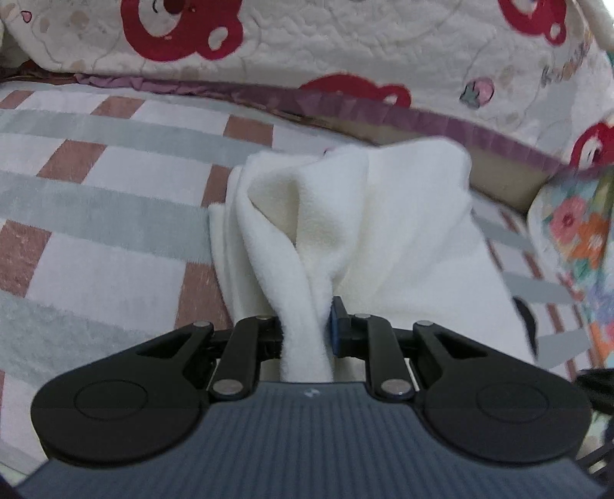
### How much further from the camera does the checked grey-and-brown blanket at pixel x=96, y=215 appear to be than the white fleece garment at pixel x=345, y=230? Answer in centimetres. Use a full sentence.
From the camera, the checked grey-and-brown blanket at pixel x=96, y=215 is more distant than the white fleece garment at pixel x=345, y=230 by 5.9 centimeters.

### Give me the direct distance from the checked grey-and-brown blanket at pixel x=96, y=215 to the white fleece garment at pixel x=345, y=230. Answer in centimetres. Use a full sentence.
Between the checked grey-and-brown blanket at pixel x=96, y=215 and the white fleece garment at pixel x=345, y=230, the distance is 22.2 centimeters.

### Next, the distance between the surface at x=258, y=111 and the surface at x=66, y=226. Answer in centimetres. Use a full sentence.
The distance of the surface at x=258, y=111 from the surface at x=66, y=226 is about 33.4 centimeters.

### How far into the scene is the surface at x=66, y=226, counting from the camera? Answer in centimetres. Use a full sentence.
The picture puts the surface at x=66, y=226 at a depth of 19.0 centimeters.

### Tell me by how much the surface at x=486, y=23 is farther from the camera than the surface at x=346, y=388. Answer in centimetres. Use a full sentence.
Along the optical axis, the surface at x=486, y=23 lies beyond the surface at x=346, y=388 by 25.3 centimeters.

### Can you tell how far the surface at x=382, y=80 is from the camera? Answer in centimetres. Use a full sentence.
Along the camera's viewing axis, the surface at x=382, y=80 is 41.2 centimeters out.

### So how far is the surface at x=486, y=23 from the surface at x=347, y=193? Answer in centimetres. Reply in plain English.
Straight-line distance, the surface at x=486, y=23 to the surface at x=347, y=193: 46.9 centimeters.

